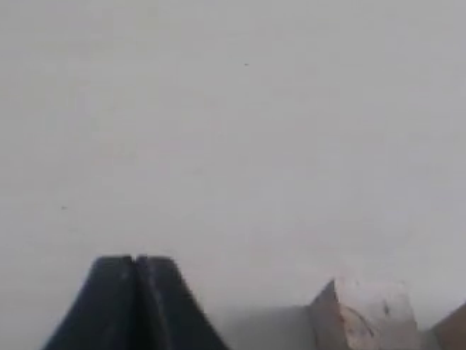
Prompt: Compute the left/right, up/down and forward/back components of the move to the smallest cube, in the hand frame. Report lengths in cm. A rough figure will do. Count left and down and forward as positive.
Response: (-12, 15, 20)

